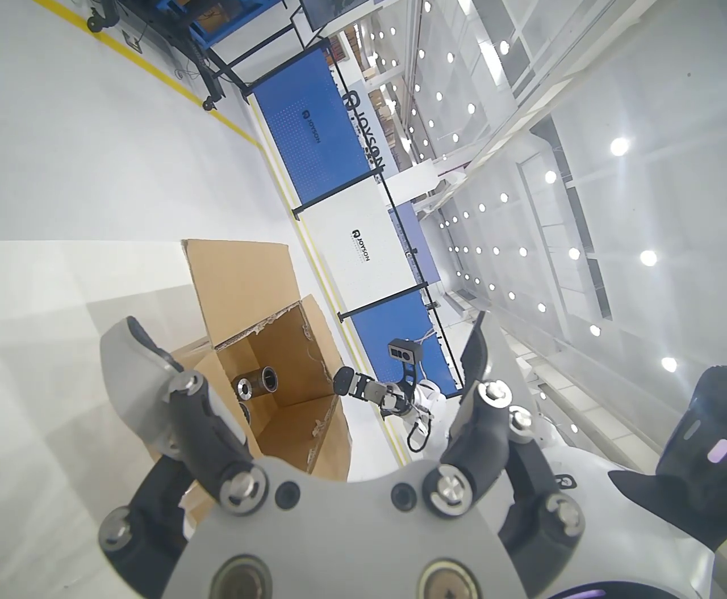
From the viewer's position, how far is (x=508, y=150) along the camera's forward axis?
5.40 m

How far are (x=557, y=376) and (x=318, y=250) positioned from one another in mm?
6262

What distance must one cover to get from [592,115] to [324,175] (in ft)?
13.65

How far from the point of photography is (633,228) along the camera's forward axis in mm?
3765

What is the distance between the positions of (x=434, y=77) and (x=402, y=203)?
327.0cm

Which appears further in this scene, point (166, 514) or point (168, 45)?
point (168, 45)

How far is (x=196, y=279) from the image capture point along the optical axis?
277 millimetres

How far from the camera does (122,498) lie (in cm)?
28.0

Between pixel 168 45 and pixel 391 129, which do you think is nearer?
pixel 168 45

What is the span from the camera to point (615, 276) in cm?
428.8

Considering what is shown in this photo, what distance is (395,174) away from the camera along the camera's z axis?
18.489ft

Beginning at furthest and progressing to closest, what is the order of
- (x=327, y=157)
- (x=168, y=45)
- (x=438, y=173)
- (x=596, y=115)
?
(x=438, y=173) → (x=596, y=115) → (x=327, y=157) → (x=168, y=45)

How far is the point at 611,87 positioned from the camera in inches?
128.28

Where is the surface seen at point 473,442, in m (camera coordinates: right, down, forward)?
(0.032, 0.034, 0.067)

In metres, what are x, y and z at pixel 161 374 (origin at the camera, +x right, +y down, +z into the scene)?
(-0.052, 0.019, 0.074)

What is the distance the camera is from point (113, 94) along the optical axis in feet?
4.16

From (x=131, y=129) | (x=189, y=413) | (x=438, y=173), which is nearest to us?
(x=189, y=413)

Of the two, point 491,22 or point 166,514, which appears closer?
point 166,514

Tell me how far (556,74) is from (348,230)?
3.76 metres

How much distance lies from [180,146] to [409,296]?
2.53 m

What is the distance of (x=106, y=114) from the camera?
1.19 metres

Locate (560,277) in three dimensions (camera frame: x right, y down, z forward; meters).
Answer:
(4.354, -0.547, 5.408)

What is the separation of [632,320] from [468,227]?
4.17 metres
